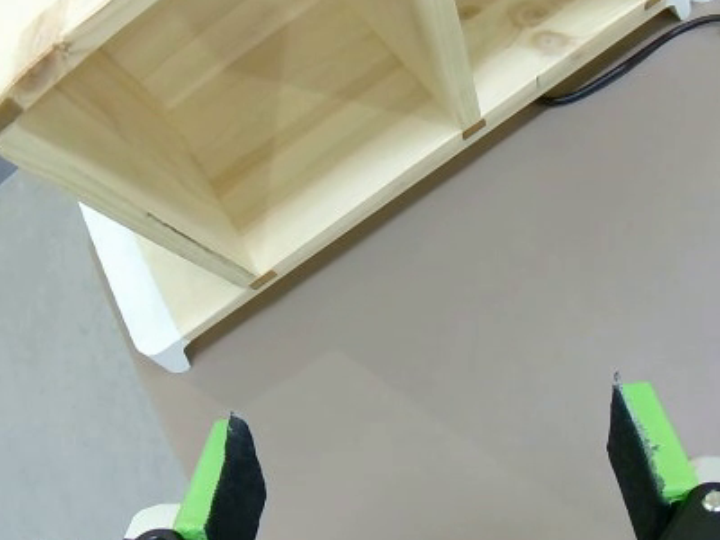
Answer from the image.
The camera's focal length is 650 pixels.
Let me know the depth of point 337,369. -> around 20 in
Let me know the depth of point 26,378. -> around 65 in
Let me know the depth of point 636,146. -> around 19 in
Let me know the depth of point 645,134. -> around 19 in
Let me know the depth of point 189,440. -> around 21 in
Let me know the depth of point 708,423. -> around 17 in
